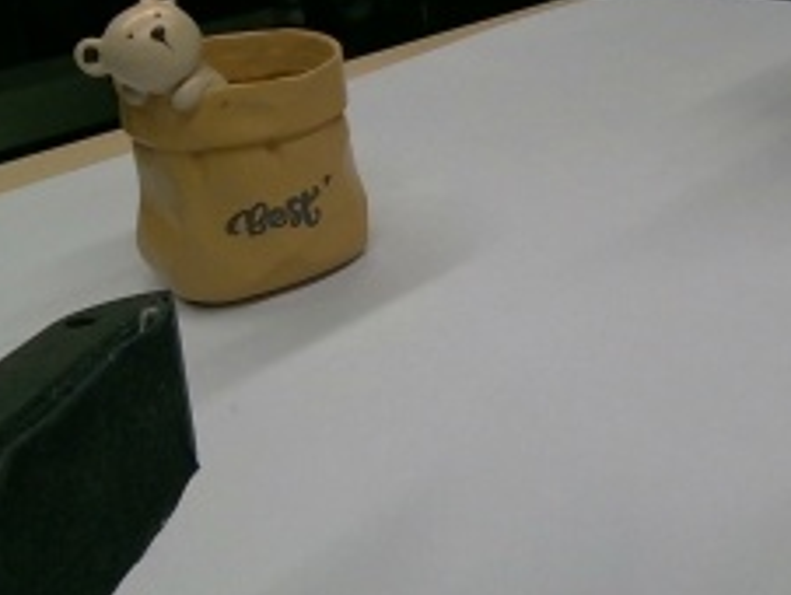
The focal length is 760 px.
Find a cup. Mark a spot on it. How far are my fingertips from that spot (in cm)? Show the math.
Where the fingertips would meet: at (572, 365), depth ~ 11.4 cm
Cup: at (246, 173), depth ~ 24.8 cm
Ahead = object depth - fingertip depth = 24.8 - 11.4 = 13.4 cm
Right of the fingertips ~ -9.5 cm
Down from the fingertips ~ -5.4 cm
Straight-line distance = sqrt(ahead**2 + right**2 + down**2) = sqrt(13.4**2 + (-9.5)**2 + (-5.4)**2) = 17.3 cm
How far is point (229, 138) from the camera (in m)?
0.241
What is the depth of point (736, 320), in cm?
25.4
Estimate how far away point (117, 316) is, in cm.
8.4
